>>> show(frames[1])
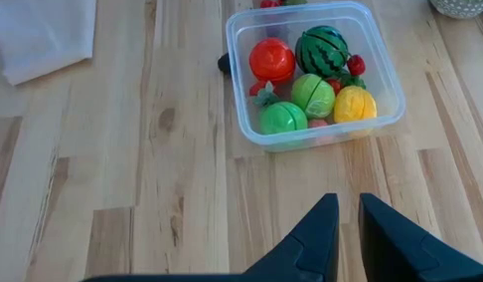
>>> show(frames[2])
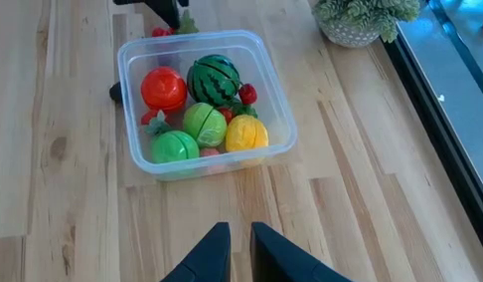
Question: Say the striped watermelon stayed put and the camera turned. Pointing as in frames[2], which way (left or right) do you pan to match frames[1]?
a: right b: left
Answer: b

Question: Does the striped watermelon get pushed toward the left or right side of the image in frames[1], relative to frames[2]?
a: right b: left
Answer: a

